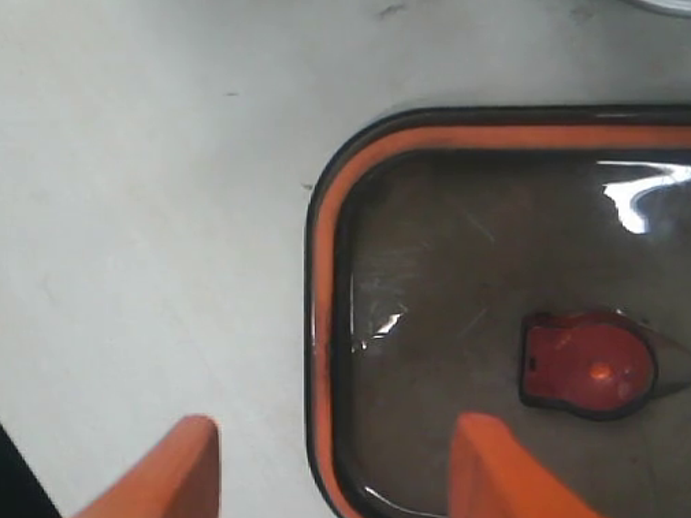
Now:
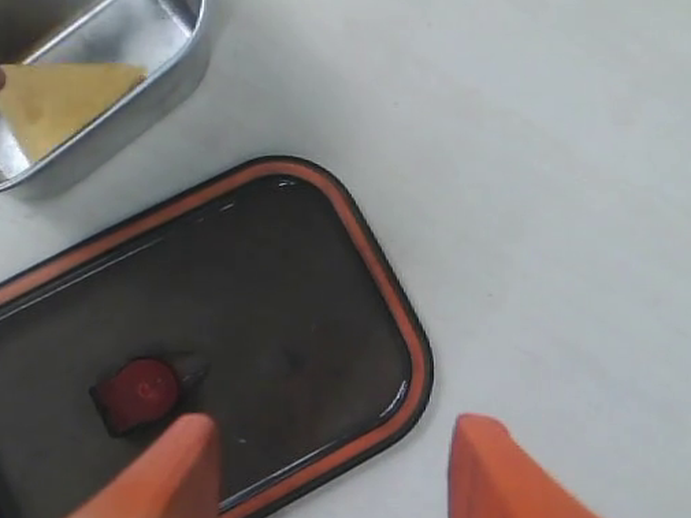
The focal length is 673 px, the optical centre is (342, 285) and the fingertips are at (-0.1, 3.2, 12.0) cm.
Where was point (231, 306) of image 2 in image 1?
out of view
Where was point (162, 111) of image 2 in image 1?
out of view
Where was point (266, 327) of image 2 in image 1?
out of view
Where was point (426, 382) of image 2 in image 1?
out of view
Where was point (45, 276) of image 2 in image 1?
[555, 141]
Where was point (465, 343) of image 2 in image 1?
out of view
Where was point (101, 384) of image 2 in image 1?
[542, 325]
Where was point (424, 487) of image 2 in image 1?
out of view
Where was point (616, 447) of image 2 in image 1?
out of view
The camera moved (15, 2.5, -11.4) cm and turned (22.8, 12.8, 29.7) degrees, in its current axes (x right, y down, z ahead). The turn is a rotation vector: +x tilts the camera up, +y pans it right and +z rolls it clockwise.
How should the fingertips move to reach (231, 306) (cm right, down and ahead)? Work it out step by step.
Match in image 1: out of view, so can't triangulate
Depth by eye ≈ 32.9 cm
Right of the camera = (x − centre x) × depth ÷ focal length = (231 − 342) × 32.9 ÷ 673 = -5.4 cm
Down from the camera = (y − centre y) × depth ÷ focal length = (306 − 285) × 32.9 ÷ 673 = 1.0 cm
From the fingertips = (right, down, depth) − fingertips = (-5.4, 1.0, 32.9) − (-0.1, 3.2, 12.0) = (-5.3, -2.2, 20.9) cm
Would closing now pinch that exact spot? no
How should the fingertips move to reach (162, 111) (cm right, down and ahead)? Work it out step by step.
Match in image 1: out of view, so can't triangulate
Depth by eye ≈ 32.4 cm
Right of the camera = (x − centre x) × depth ÷ focal length = (162 − 342) × 32.4 ÷ 673 = -8.7 cm
Down from the camera = (y − centre y) × depth ÷ focal length = (111 − 285) × 32.4 ÷ 673 = -8.4 cm
From the fingertips = (right, down, depth) − fingertips = (-8.7, -8.4, 32.4) − (-0.1, 3.2, 12.0) = (-8.6, -11.6, 20.4) cm
Would closing now pinch that exact spot? no
